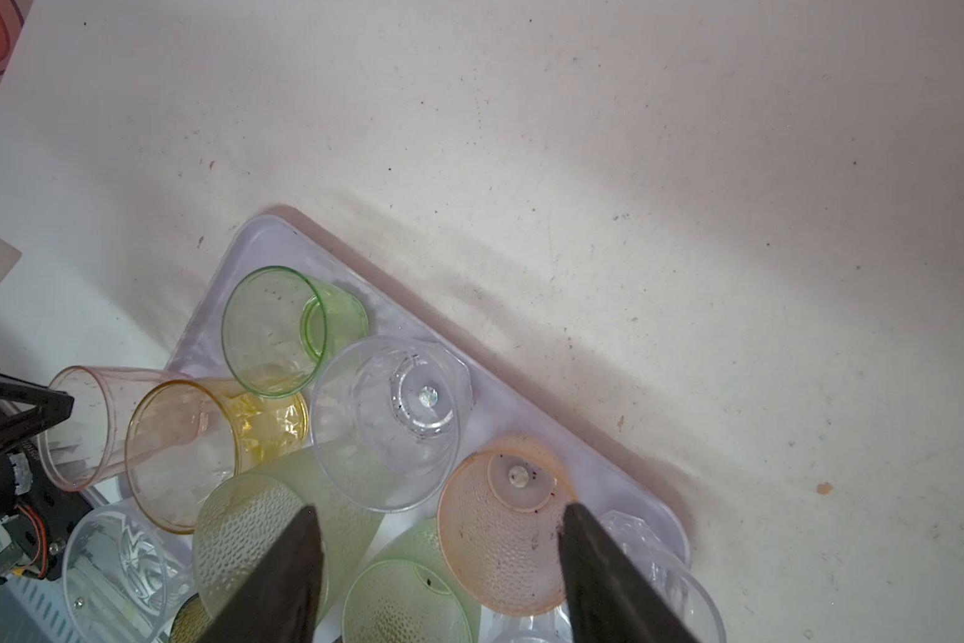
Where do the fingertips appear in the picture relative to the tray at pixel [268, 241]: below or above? The fingertips appear below the tray at pixel [268, 241] in the picture.
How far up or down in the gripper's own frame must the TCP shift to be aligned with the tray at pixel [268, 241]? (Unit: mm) Go 34 millimeters down.
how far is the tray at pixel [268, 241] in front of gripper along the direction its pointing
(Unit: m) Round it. 0.26 meters.
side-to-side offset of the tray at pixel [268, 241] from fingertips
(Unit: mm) Probably 143 millimeters left.
